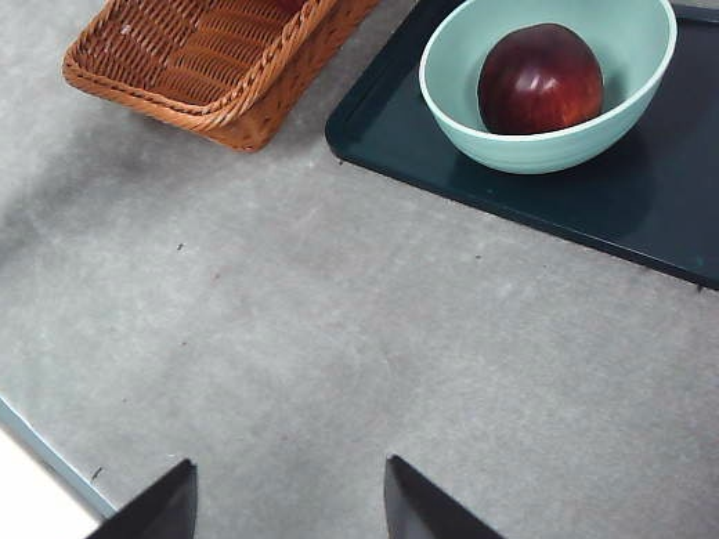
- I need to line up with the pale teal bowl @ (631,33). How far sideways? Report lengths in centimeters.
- Right: 17.7cm.
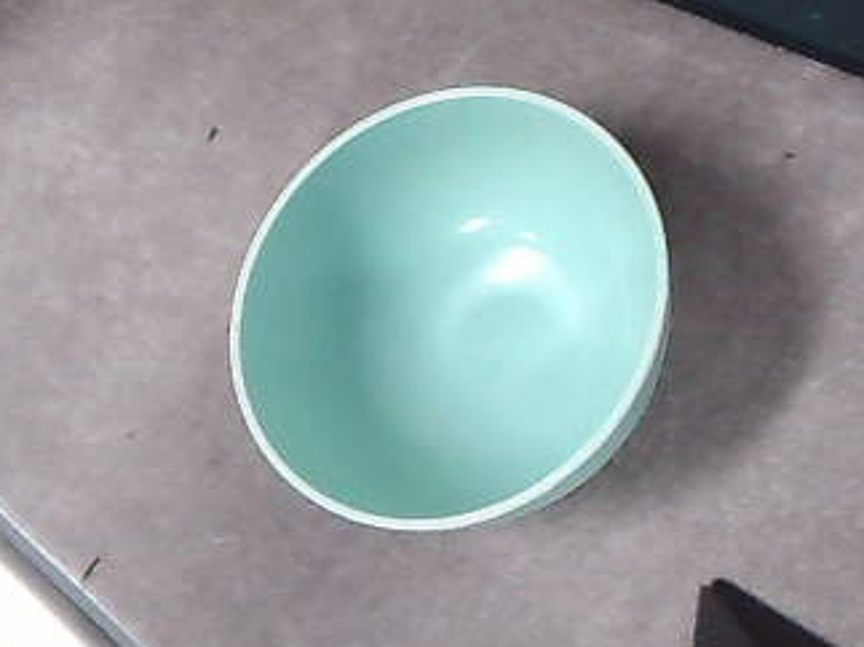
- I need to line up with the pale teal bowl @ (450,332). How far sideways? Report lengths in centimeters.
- Right: 3.5cm.
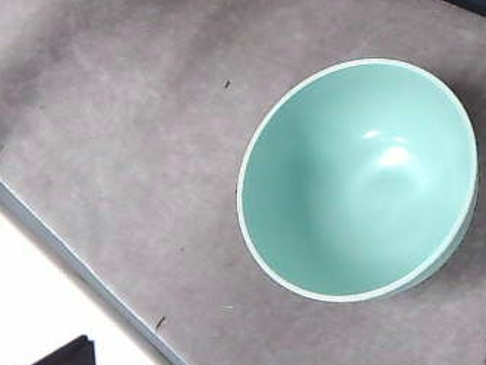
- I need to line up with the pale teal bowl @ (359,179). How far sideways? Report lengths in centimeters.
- Right: 3.7cm.
